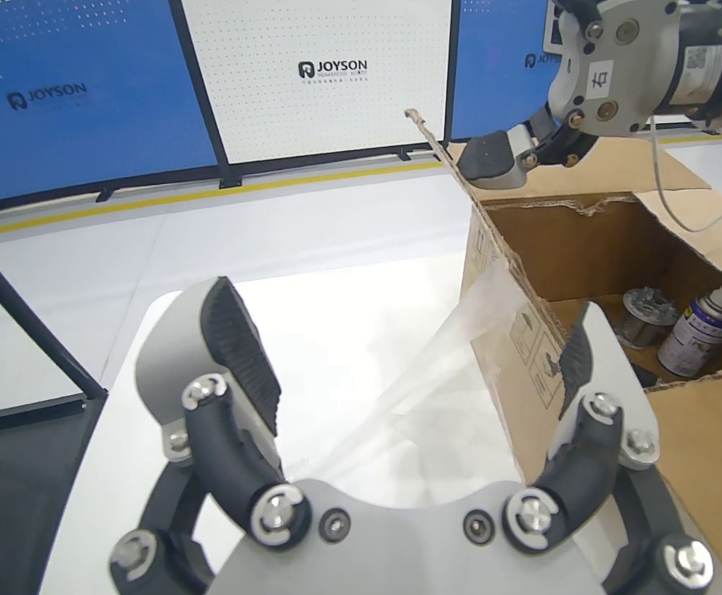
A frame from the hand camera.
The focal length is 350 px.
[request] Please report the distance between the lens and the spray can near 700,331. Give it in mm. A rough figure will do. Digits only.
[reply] 289
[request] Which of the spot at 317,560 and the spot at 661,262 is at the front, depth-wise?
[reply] spot at 317,560
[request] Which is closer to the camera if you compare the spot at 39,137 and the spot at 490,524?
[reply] spot at 490,524
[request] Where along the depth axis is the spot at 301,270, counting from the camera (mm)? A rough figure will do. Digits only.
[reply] 1562
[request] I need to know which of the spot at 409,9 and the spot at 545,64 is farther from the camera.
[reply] spot at 545,64
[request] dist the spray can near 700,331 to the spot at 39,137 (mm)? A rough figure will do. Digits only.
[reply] 2708
